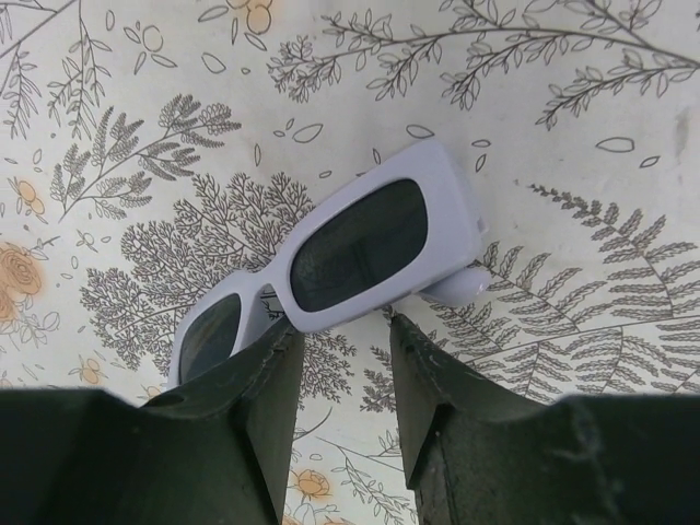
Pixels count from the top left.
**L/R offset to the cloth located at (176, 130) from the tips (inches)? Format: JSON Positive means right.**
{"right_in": -2.4}

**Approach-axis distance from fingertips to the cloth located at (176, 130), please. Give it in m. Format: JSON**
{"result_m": 0.054}

